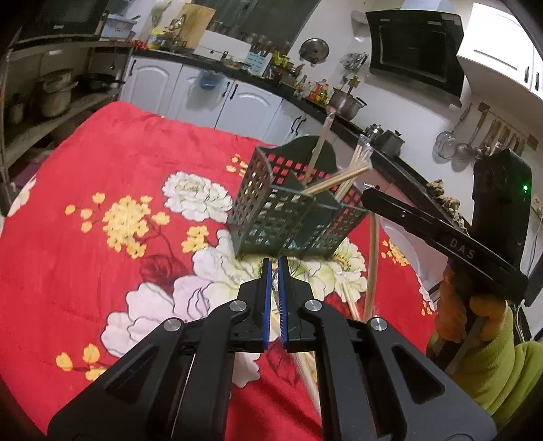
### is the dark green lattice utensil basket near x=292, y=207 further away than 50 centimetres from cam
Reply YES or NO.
NO

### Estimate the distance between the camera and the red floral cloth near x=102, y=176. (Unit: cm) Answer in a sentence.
The depth of the red floral cloth near x=102, y=176 is 23.1 centimetres.

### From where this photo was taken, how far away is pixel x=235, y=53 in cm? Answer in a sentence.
Judging by eye, pixel x=235, y=53 is 151.5 centimetres from the camera.

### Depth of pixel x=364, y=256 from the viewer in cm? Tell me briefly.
Pixel x=364, y=256 has a depth from the camera of 39.4 centimetres.

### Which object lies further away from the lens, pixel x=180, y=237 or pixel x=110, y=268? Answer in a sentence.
Of pixel x=180, y=237 and pixel x=110, y=268, the more distant from the viewpoint is pixel x=180, y=237.

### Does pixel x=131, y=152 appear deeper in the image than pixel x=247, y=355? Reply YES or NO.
YES

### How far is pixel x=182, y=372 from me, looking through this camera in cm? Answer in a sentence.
Judging by eye, pixel x=182, y=372 is 5.1 centimetres from the camera.

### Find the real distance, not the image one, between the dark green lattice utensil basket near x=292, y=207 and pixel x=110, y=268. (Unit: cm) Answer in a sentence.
The Euclidean distance from the dark green lattice utensil basket near x=292, y=207 to pixel x=110, y=268 measures 21.1 centimetres.

